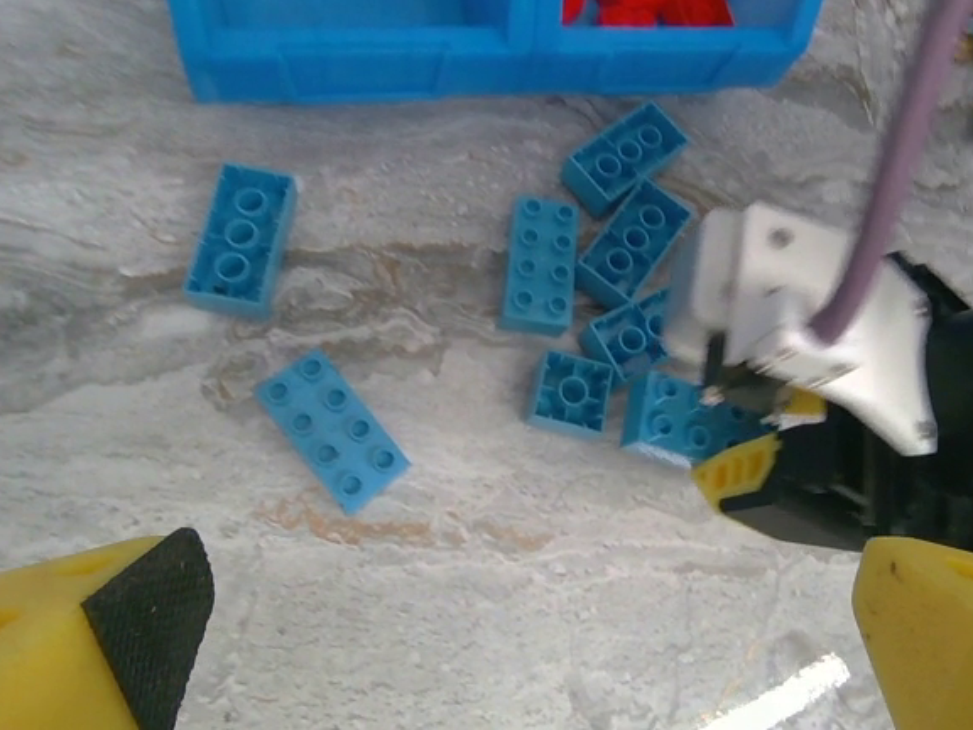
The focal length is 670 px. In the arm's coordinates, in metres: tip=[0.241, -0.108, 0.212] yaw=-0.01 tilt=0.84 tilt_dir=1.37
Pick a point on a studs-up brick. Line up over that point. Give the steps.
Studs-up brick: pixel (536, 303)
Where the gripper would land: (429, 582)
Offset right in the image ≈ 0.042 m
Offset up in the image ≈ 0.120 m
Image right, in the arm's axes = (cos(yaw), sin(yaw)) = (cos(-0.01), sin(-0.01)) = (1.000, -0.010)
Image up, in the arm's axes = (-sin(yaw), cos(yaw)) = (0.010, 1.000)
Move = offset right * image right + offset up * image up = 0.042 * (1.000, -0.010) + 0.120 * (0.010, 1.000) = (0.043, 0.120) m
Target = tip + move = (0.241, -0.108) + (0.043, 0.120) = (0.284, 0.012) m
Length of the move = sqrt(0.043^2 + 0.120^2) = 0.127 m
Lined up before the move (within 0.02 m)? 0.127 >= 0.02, so no
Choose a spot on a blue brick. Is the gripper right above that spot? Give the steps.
Blue brick: pixel (315, 408)
Where the gripper would land: (429, 582)
Offset right in the image ≈ -0.051 m
Offset up in the image ≈ 0.065 m
Image right, in the arm's axes = (cos(yaw), sin(yaw)) = (cos(-0.01), sin(-0.01)) = (1.000, -0.010)
Image up, in the arm's axes = (-sin(yaw), cos(yaw)) = (0.010, 1.000)
Move = offset right * image right + offset up * image up = -0.051 * (1.000, -0.010) + 0.065 * (0.010, 1.000) = (-0.050, 0.066) m
Target = tip + move = (0.241, -0.108) + (-0.050, 0.066) = (0.191, -0.042) m
Length of the move = sqrt((-0.050)^2 + 0.066^2) = 0.083 m
Lined up (within 0.02 m)? 0.083 >= 0.02, so no
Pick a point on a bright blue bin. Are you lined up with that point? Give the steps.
Bright blue bin: pixel (296, 10)
Where the gripper would land: (429, 582)
Offset right in the image ≈ -0.086 m
Offset up in the image ≈ 0.282 m
Image right, in the arm's axes = (cos(yaw), sin(yaw)) = (cos(-0.01), sin(-0.01)) = (1.000, -0.010)
Image up, in the arm's axes = (-sin(yaw), cos(yaw)) = (0.010, 1.000)
Move = offset right * image right + offset up * image up = -0.086 * (1.000, -0.010) + 0.282 * (0.010, 1.000) = (-0.083, 0.283) m
Target = tip + move = (0.241, -0.108) + (-0.083, 0.283) = (0.158, 0.175) m
Length of the move = sqrt((-0.083)^2 + 0.283^2) = 0.295 m
Lined up (within 0.02 m)? 0.295 >= 0.02, so no
